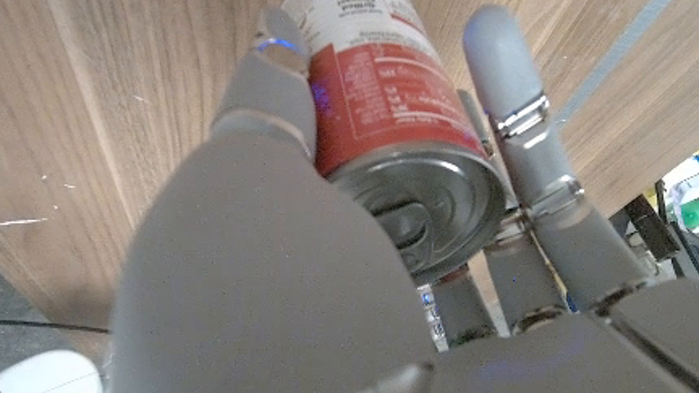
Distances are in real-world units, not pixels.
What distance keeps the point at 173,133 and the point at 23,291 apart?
248 mm

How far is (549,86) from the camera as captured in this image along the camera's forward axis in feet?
0.96

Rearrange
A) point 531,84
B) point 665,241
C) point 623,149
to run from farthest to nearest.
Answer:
point 665,241
point 623,149
point 531,84

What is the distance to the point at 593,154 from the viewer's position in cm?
38.2

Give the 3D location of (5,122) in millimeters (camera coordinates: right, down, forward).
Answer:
(-196, -37, 231)

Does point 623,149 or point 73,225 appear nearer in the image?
point 73,225

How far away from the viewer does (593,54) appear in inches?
10.96

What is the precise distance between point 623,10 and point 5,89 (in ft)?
1.26

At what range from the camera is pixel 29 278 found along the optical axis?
345 millimetres

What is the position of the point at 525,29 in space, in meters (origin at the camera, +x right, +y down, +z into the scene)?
(0.120, -0.102, 0.250)

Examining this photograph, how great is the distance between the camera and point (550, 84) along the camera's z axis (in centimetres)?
29.2

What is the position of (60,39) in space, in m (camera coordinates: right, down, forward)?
(-0.143, -0.070, 0.204)

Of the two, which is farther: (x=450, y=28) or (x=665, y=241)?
(x=665, y=241)

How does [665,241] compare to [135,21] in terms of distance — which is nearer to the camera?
[135,21]

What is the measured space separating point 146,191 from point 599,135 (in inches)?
16.59

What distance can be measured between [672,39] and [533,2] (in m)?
0.15

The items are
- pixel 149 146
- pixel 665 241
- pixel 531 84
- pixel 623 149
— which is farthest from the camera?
pixel 665 241

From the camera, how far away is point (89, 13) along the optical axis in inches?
7.80

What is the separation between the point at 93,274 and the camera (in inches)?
14.18

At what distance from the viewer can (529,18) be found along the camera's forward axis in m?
0.25

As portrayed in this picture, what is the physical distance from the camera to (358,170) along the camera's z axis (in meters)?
0.09

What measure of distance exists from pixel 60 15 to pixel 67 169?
0.10 meters

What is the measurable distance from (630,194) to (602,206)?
0.04m
